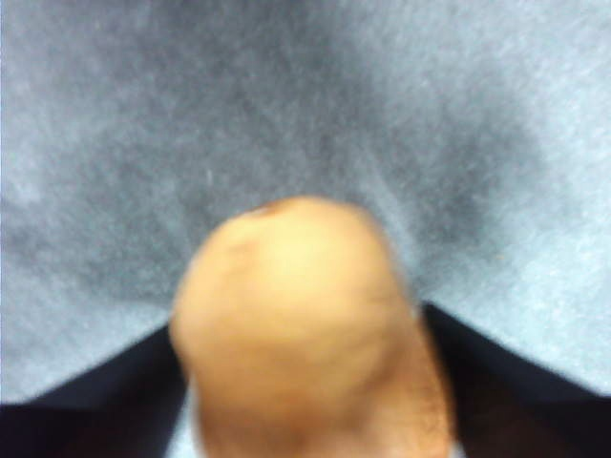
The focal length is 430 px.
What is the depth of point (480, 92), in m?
0.129
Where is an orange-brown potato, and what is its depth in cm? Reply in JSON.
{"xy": [302, 345], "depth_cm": 8.6}
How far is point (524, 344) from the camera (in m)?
0.149
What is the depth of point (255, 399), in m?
0.079
